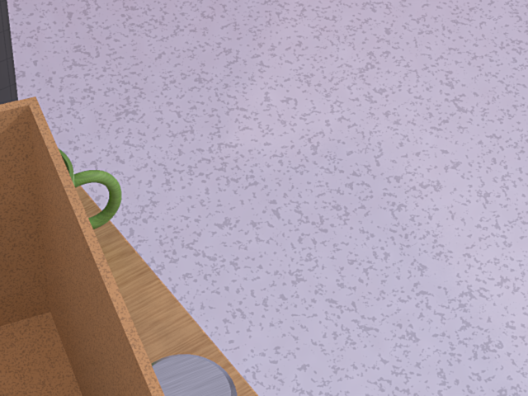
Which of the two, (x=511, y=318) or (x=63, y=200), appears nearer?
(x=63, y=200)

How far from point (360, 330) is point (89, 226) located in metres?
1.419

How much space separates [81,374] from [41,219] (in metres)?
0.112

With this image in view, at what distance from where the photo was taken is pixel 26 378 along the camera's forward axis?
0.913 meters

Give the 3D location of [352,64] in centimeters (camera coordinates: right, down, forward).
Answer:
(18.0, -27.1, 255.6)

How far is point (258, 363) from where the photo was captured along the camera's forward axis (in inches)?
80.74

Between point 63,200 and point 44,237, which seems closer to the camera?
point 63,200

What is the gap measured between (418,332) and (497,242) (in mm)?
261

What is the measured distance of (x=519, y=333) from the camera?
83.67 inches

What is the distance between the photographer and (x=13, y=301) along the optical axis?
3.043ft

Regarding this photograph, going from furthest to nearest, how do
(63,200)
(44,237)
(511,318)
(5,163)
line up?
1. (511,318)
2. (44,237)
3. (5,163)
4. (63,200)

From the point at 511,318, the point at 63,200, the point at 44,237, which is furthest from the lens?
the point at 511,318

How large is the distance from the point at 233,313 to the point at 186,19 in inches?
30.08

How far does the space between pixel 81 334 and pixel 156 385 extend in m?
0.187

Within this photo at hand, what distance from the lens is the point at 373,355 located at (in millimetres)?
2076

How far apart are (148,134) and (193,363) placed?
63.86 inches

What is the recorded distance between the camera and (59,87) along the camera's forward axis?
2.455 m

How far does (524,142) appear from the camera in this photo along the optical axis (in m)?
2.436

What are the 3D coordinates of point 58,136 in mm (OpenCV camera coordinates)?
(-386, -116, 2367)

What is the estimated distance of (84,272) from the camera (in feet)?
2.484

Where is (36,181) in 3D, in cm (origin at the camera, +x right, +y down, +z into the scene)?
(-15.3, -1.1, 84.6)

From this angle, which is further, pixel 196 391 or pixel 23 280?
pixel 23 280

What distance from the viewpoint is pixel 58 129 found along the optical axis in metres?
2.378
